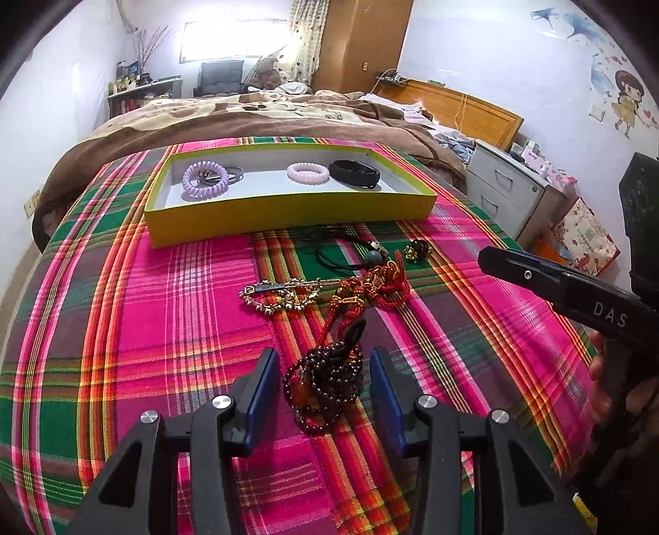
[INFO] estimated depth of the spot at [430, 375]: 13.5cm.
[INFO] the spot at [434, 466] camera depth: 4.8cm.
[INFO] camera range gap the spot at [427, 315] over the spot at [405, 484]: 7.8cm.
